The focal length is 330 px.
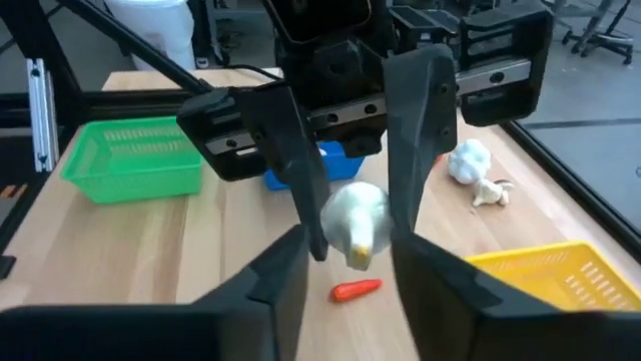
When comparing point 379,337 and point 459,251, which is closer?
point 379,337

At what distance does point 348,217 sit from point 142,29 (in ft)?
7.044

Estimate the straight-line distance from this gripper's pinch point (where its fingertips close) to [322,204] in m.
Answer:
0.030

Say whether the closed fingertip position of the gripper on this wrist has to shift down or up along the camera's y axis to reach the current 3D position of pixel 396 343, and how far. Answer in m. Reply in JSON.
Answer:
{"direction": "down", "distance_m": 0.132}

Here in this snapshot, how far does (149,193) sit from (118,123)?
0.381ft

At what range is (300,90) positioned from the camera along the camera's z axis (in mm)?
168

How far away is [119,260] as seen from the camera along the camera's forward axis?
34.7cm

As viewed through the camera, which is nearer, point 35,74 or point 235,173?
point 235,173

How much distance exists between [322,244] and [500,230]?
37.2 cm

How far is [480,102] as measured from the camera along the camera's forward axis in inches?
6.84

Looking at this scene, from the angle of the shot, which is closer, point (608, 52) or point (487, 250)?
point (487, 250)

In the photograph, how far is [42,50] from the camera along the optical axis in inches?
17.04

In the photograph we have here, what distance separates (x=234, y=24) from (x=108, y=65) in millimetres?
1107

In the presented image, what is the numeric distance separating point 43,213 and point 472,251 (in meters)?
0.514

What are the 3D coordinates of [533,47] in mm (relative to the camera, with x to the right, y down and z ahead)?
(96, -61, 146)

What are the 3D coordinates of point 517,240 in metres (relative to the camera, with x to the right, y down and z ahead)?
(0.245, 0.071, 0.403)

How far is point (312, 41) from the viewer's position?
0.527 ft

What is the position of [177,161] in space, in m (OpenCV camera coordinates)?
(-0.206, -0.030, 0.466)

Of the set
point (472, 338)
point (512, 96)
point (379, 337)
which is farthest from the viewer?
point (379, 337)

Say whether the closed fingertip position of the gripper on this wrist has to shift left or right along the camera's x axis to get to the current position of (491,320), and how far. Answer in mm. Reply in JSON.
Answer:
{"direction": "right", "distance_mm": 18}

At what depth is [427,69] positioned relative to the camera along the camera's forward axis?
0.133 meters

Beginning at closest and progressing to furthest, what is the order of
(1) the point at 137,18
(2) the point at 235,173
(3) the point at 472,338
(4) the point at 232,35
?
(3) the point at 472,338 → (2) the point at 235,173 → (1) the point at 137,18 → (4) the point at 232,35

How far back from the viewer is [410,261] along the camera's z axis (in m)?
0.088

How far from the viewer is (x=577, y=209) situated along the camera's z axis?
450mm

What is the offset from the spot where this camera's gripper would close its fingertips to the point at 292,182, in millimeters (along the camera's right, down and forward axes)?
(-22, -19, 25)

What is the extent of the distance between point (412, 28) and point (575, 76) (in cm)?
190.0

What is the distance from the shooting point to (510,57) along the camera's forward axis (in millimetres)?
153
